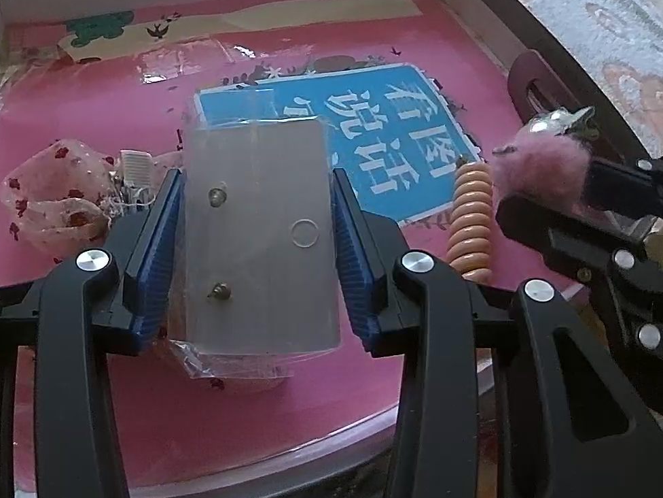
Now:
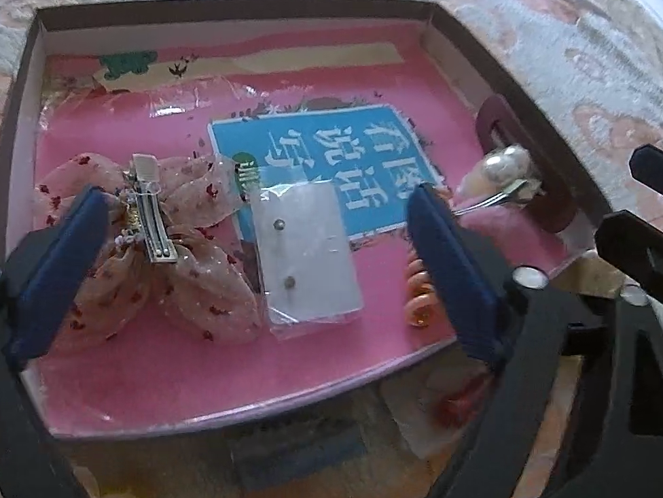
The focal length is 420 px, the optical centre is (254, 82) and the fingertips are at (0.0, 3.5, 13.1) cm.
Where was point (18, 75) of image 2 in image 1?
out of view
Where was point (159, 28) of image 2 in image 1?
out of view
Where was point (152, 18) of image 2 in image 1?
out of view
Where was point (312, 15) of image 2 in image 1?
out of view
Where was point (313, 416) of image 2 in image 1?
[346, 479]
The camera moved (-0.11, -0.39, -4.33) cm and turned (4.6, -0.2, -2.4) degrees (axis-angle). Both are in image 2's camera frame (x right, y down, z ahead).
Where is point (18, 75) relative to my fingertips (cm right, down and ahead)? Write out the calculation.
In image 1: out of view, so can't triangulate
Estimated depth ~ 18.4 cm
Right of the camera ~ -11.7 cm
Down from the camera ~ -0.3 cm
Offset = (right, down, depth) - fingertips = (-11.7, -0.3, 18.4) - (0.0, 3.5, 13.1) = (-11.7, -3.8, 5.3) cm
Between the fingers? no
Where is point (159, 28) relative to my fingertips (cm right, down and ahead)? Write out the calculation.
In image 1: out of view, so can't triangulate
Estimated depth ~ 26.2 cm
Right of the camera = (x - centre x) * depth / focal length = (159 - 254) * 26.2 / 420 = -5.9 cm
Down from the camera = (y - centre y) * depth / focal length = (28 - 82) * 26.2 / 420 = -3.4 cm
Offset = (right, down, depth) - fingertips = (-5.9, -3.4, 26.2) - (0.0, 3.5, 13.1) = (-5.9, -6.9, 13.1) cm
Between the fingers? no
